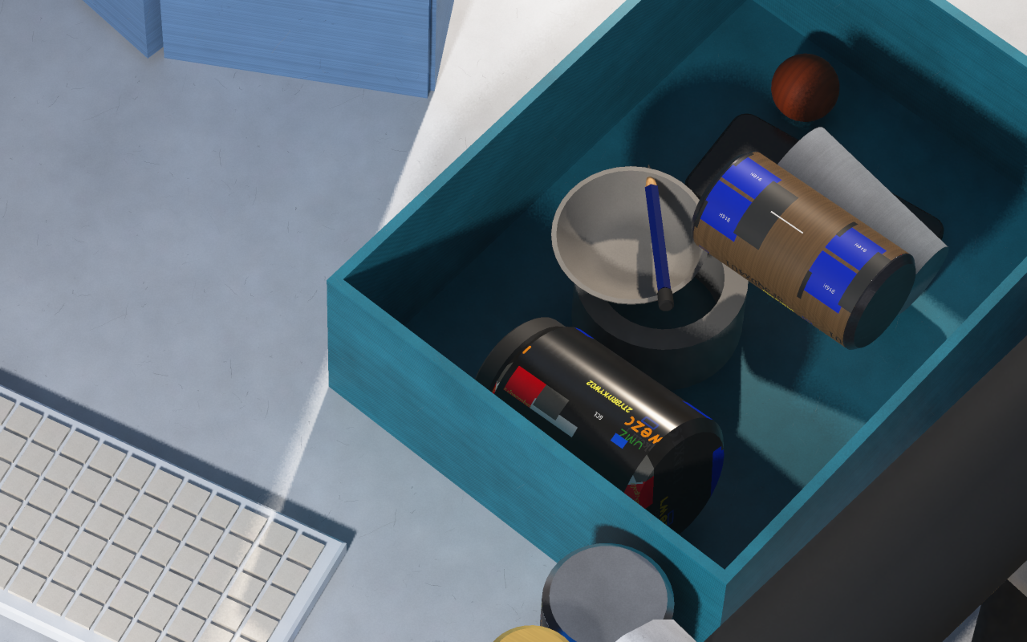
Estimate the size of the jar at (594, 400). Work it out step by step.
Real span ≈ 15.1 cm
Endpoints: (507, 334), (713, 490)
Span in the image = √((713 − 507)² + (490 − 334)²) = 258 px
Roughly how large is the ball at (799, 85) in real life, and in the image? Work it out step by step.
Real span ≈ 4.1 cm
Endpoints: (773, 77), (837, 98)
Span in the image = √((837 − 773)² + (98 − 77)²) = 67 px
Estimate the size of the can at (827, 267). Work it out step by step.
Real span ≈ 13.4 cm
Endpoints: (707, 186), (897, 314)
Span in the image = √((897 − 707)² + (314 − 186)²) = 229 px
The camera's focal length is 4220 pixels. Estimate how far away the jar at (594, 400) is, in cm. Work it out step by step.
Depth = focal length × real span ÷ span in the image = 4220 × 15.1 ÷ 258 = 247.0 cm
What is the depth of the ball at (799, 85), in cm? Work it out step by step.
Depth = focal length × real span ÷ span in the image = 4220 × 4.1 ÷ 67 = 258.2 cm
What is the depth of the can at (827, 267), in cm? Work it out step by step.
Depth = focal length × real span ÷ span in the image = 4220 × 13.4 ÷ 229 = 246.9 cm
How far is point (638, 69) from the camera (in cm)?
262.5
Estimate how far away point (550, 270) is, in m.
2.593
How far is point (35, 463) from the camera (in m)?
2.495
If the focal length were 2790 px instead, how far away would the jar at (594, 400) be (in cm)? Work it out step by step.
Depth = focal length × real span ÷ span in the image = 2790 × 15.1 ÷ 258 = 163.3 cm
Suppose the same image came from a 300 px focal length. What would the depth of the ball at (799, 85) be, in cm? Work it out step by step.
Depth = focal length × real span ÷ span in the image = 300 × 4.1 ÷ 67 = 18.4 cm
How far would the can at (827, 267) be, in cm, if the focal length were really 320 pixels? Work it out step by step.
Depth = focal length × real span ÷ span in the image = 320 × 13.4 ÷ 229 = 18.7 cm
